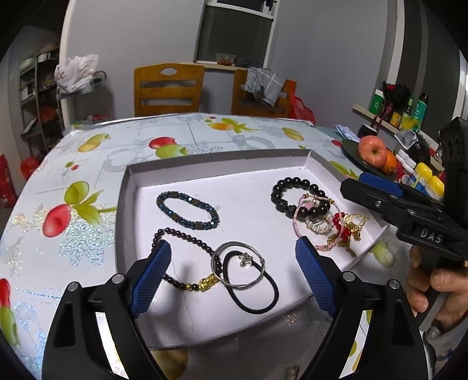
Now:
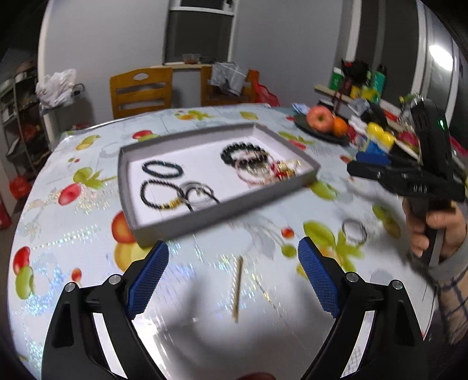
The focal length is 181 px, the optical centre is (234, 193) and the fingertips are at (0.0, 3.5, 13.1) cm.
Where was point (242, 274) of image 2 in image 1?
out of view
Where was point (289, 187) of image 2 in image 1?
[355, 253]
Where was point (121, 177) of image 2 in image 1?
[123, 214]
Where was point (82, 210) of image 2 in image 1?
[67, 254]
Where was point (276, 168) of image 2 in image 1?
[342, 225]
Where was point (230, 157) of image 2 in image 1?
[284, 201]
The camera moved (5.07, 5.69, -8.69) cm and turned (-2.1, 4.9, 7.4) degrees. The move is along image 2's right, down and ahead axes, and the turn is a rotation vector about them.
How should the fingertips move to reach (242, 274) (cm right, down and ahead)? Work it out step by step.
Same point in image 1: out of view, so can't triangulate
Depth by eye ≈ 16.6 cm
Right of the camera ≈ 0.8 cm
Down from the camera ≈ 8.1 cm
From the fingertips = (right, down, depth) - fingertips = (0.8, 8.1, 16.6) - (0.0, 3.5, 13.1) = (0.8, 4.6, 3.5) cm
Would closing now pinch that exact spot? no
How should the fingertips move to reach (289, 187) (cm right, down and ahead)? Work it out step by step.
Same point in image 1: (355, 253)
Lens distortion: too large to triangulate
Depth by eye ≈ 25.7 cm
Right of the camera ≈ 8.1 cm
Down from the camera ≈ -0.9 cm
From the fingertips = (right, down, depth) - fingertips = (8.1, -0.9, 25.7) - (0.0, 3.5, 13.1) = (8.1, -4.4, 12.6) cm
Would closing now pinch that exact spot? no
